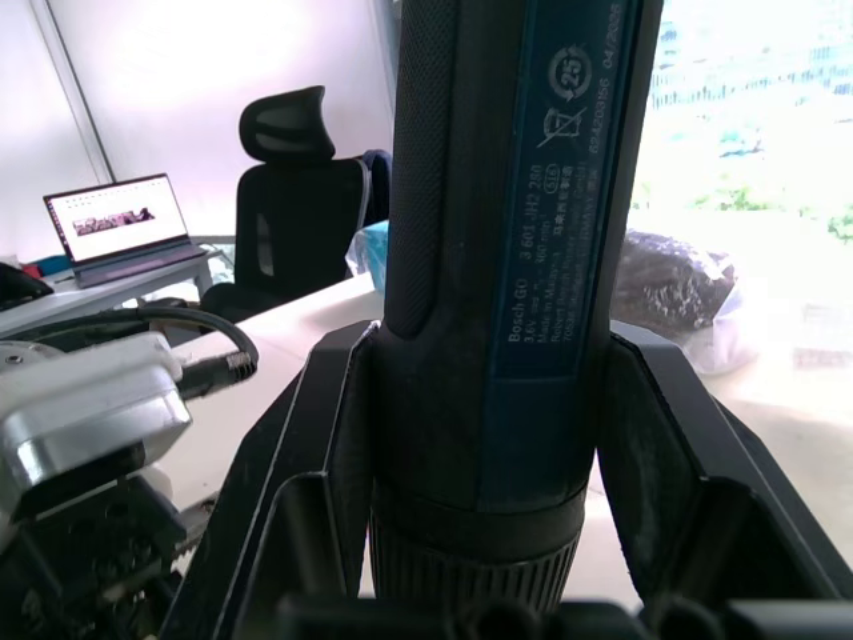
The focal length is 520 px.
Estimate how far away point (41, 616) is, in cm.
15.2
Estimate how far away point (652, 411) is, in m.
0.07
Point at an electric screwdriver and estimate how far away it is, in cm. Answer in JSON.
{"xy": [523, 94], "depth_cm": 6.1}
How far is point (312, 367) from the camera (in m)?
0.07
